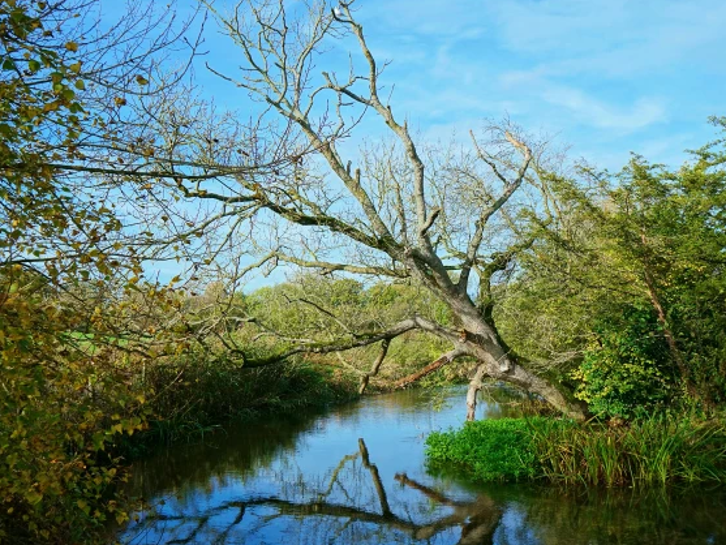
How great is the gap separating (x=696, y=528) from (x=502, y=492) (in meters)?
3.04

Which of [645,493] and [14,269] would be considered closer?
[14,269]

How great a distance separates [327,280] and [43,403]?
9.38 metres

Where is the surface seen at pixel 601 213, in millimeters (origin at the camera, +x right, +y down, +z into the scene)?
(4796, -1194, 14671)

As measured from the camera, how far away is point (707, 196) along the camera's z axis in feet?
49.6

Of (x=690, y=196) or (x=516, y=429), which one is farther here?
(x=690, y=196)

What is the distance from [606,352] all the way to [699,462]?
2904 mm

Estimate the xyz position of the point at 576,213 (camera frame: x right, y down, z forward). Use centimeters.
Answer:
(436, -121, 1490)

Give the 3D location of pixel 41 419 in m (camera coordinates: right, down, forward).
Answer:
(-1.70, 0.78, 4.06)

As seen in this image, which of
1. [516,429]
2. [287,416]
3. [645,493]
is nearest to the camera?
[645,493]

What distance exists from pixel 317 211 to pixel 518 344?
572cm

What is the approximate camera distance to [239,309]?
483 inches

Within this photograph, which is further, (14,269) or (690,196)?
(690,196)

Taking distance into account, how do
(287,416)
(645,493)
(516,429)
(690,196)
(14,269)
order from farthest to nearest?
1. (287,416)
2. (690,196)
3. (516,429)
4. (645,493)
5. (14,269)

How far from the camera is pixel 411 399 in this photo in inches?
921

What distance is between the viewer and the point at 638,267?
13.8m

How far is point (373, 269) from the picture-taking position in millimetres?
13873

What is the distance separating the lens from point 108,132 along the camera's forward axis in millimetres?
5069

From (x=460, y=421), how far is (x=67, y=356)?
14097mm

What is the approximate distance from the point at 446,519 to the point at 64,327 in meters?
7.10

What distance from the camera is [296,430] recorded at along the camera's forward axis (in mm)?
18236

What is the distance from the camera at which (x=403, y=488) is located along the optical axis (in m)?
12.0

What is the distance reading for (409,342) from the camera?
24.0 metres
